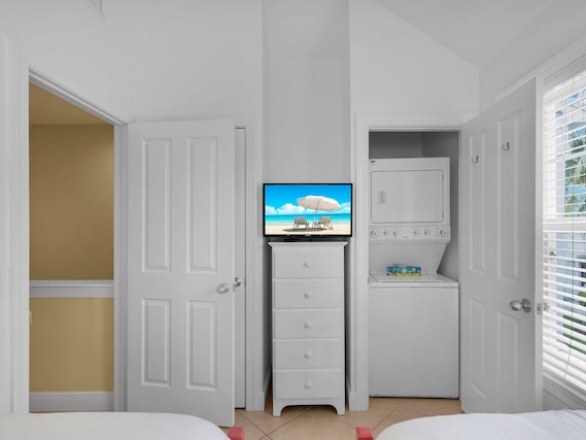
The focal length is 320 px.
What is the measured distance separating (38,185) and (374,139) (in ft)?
10.4

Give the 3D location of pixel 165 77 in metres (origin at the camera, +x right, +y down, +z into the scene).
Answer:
(-0.91, -1.01, 2.35)

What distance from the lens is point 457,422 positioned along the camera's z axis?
2.97ft

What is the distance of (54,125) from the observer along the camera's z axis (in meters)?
3.16

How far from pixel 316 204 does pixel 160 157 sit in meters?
1.11

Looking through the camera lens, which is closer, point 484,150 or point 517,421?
point 517,421

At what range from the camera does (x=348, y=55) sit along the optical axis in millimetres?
2366

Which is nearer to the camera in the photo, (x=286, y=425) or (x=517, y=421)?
(x=517, y=421)

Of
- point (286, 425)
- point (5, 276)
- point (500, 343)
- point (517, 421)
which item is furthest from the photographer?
point (286, 425)

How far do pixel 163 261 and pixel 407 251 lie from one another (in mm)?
1883

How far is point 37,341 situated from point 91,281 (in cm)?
56

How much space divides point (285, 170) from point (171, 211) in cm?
106

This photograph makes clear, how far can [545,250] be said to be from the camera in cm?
176

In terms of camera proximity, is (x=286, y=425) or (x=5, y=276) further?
(x=286, y=425)

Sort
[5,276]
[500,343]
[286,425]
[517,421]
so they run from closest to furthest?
1. [517,421]
2. [5,276]
3. [500,343]
4. [286,425]

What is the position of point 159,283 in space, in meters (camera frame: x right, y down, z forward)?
(-0.89, 0.43, 2.20)

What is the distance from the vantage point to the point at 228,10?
2.32 metres

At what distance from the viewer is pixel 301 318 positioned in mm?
2238

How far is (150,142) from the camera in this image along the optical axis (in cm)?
221

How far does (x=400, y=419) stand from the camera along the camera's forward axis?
2.17 meters

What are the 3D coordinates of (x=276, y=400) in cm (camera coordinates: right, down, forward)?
(-11, 124, 224)

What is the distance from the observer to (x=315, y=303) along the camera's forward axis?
2.24 metres

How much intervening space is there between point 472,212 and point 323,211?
98 centimetres
